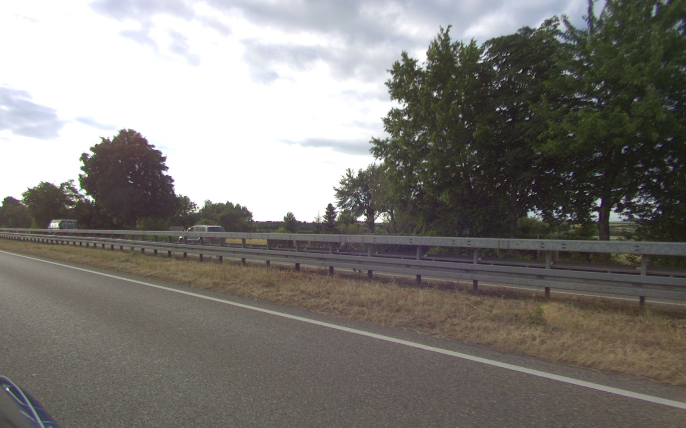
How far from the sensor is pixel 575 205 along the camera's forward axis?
16.7 meters

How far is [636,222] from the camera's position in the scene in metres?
16.4

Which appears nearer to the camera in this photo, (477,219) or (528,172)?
(528,172)

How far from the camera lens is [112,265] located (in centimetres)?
1270

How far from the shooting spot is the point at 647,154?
1438cm

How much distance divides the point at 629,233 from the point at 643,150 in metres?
3.29

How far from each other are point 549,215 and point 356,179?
53412mm

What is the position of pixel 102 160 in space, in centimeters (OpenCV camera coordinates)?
(-2873, -617, 4489)

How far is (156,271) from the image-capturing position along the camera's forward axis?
36.7ft

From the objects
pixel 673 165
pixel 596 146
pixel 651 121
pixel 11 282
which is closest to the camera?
pixel 11 282

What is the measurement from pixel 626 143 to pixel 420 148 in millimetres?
8847

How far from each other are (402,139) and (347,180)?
177ft

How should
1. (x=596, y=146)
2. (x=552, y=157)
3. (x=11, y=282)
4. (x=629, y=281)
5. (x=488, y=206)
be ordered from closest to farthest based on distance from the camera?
(x=629, y=281) → (x=11, y=282) → (x=596, y=146) → (x=552, y=157) → (x=488, y=206)

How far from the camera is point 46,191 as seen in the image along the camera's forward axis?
71668 mm

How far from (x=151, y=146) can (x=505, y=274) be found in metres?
52.7

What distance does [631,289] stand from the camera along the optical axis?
232 inches

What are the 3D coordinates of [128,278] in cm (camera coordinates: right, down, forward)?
(-585, 172, 1023)

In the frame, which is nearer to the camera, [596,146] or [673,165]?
[596,146]

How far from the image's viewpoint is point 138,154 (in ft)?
155

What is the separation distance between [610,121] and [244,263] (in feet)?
43.2

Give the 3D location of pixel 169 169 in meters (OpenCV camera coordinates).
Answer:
(-23.92, -5.96, 51.90)

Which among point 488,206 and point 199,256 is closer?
point 199,256

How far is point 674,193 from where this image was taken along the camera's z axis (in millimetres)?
14980
